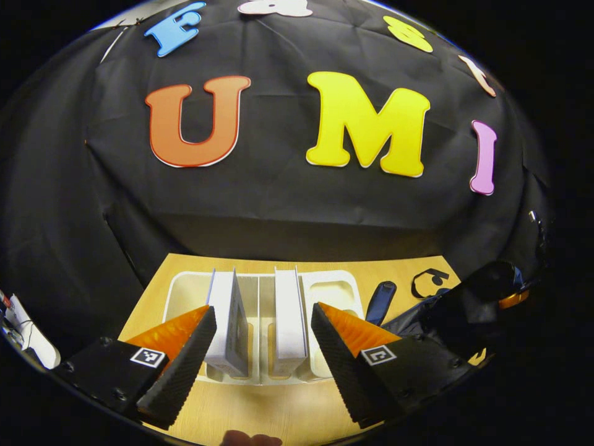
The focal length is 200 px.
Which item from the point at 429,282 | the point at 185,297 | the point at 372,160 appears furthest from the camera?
the point at 429,282

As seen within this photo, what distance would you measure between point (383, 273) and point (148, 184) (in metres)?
0.772

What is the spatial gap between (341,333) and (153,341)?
111 mm

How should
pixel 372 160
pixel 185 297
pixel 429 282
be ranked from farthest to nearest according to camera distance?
pixel 429 282 > pixel 372 160 > pixel 185 297

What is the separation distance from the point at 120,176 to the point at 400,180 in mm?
754

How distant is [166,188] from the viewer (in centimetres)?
42.7

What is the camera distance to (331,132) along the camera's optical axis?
14.79 inches

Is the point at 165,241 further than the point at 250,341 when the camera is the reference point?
Yes

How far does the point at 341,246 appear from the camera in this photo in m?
0.575

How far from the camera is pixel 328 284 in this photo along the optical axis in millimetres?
311

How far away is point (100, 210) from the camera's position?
381mm

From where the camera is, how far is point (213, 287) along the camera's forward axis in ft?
0.689

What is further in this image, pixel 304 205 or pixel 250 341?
pixel 304 205

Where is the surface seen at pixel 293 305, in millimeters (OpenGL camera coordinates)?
(-1, -96, -186)

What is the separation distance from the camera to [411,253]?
618mm

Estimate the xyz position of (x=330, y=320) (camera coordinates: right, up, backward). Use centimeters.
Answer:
(2.5, -7.5, -11.7)

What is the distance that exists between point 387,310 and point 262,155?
0.532 meters

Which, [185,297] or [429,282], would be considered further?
[429,282]

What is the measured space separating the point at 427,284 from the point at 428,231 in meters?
0.198

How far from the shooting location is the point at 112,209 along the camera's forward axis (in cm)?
41.5

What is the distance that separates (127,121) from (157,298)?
0.549 m

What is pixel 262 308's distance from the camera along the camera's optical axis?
361 mm

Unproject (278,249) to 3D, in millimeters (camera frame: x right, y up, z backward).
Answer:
(-53, -91, -577)
